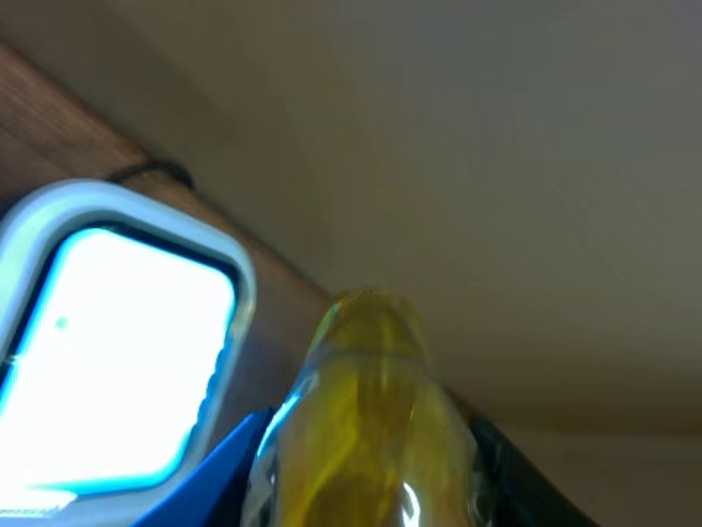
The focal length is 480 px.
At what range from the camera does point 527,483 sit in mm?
64

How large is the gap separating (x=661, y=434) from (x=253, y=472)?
26.45 inches

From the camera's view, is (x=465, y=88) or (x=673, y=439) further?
(x=673, y=439)

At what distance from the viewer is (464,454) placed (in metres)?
0.080

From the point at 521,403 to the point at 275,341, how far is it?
357 millimetres

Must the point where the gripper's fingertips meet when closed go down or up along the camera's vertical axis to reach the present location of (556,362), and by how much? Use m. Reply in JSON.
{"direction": "down", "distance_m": 0.057}

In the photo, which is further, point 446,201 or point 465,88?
point 446,201

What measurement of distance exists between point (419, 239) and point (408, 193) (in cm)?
4.6

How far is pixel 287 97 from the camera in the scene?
8.03 inches

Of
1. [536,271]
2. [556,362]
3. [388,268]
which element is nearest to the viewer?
[536,271]

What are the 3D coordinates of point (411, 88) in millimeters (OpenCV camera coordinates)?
(25, -70, 189)

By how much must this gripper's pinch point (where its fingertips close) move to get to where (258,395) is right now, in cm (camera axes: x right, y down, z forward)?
(-6.6, 5.5, 22.8)

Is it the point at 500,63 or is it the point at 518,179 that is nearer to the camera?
the point at 500,63

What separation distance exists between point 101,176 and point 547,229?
0.238 m

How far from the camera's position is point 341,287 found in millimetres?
368

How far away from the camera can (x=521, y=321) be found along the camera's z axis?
368mm

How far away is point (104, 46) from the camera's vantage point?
196 mm

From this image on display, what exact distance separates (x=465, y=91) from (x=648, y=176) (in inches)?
3.82

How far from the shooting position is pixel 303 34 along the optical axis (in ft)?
0.576

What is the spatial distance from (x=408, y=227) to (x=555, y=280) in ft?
0.354

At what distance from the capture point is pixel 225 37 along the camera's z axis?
0.182 meters

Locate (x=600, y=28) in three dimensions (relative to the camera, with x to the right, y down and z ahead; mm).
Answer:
(83, -78, 153)

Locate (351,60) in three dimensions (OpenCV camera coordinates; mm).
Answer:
(1, -78, 182)

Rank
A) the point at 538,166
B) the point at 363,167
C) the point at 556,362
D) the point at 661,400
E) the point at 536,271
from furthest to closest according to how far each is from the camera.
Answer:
1. the point at 661,400
2. the point at 556,362
3. the point at 536,271
4. the point at 363,167
5. the point at 538,166

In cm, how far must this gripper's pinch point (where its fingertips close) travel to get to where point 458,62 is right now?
14.0

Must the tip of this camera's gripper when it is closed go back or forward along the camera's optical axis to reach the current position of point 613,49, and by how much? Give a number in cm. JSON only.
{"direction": "forward", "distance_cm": 6.4}

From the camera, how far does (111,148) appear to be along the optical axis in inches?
9.95
